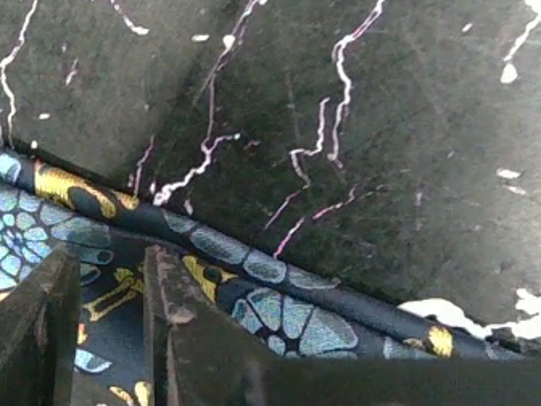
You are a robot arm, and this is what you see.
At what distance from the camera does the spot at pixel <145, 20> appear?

Roughly 13.1cm from the viewpoint.

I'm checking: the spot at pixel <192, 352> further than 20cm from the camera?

No.

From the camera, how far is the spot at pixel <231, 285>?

It's about 14.6cm away.

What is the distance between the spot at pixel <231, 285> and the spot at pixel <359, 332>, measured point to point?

Approximately 2.7cm.

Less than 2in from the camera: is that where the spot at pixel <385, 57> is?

No.

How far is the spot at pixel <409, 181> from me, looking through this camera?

13.4cm, roughly.

